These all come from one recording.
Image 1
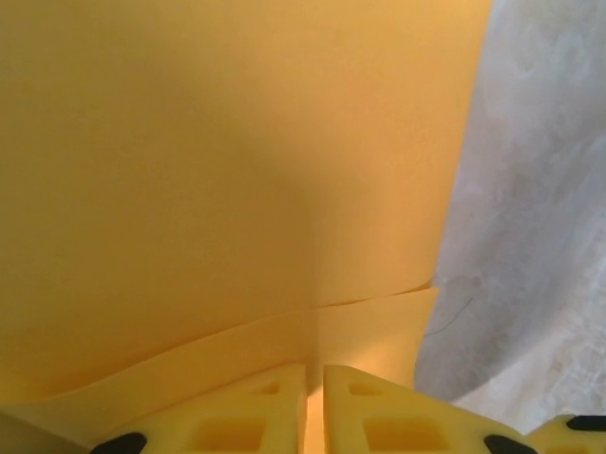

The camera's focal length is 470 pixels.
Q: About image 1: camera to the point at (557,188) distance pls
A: It's 0.150 metres away.
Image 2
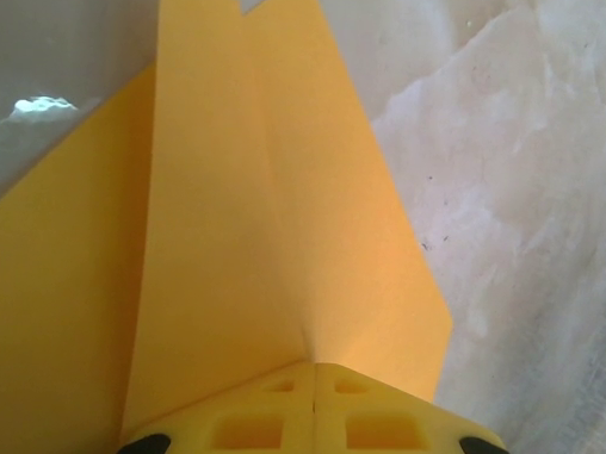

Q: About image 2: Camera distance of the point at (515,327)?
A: It's about 0.161 metres away.
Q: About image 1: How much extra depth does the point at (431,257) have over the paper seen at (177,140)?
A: 0.051 metres, approximately.
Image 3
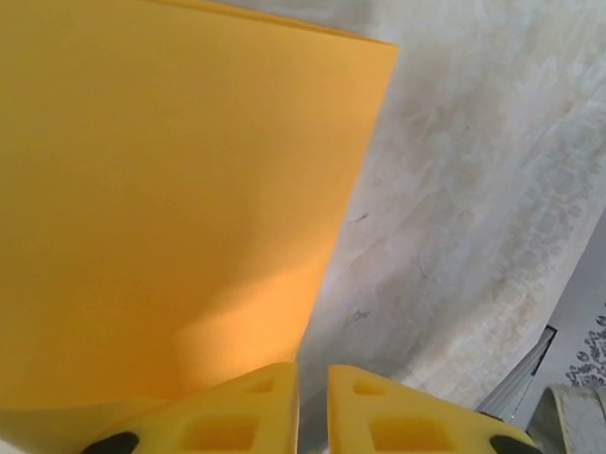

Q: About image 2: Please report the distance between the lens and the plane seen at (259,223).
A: It's 0.070 metres away.
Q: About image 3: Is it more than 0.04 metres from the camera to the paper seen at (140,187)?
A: Yes
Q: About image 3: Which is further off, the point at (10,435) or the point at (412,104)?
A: The point at (412,104) is the more distant one.
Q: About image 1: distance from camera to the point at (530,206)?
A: 0.140 metres or so.
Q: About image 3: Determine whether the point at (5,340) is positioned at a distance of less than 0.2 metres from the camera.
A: Yes
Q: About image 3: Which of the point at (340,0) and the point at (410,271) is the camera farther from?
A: My answer is the point at (410,271).
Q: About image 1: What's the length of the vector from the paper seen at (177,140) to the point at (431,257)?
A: Around 0.072 metres.
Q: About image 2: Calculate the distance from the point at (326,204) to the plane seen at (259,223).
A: About 0.013 metres, straight-line.
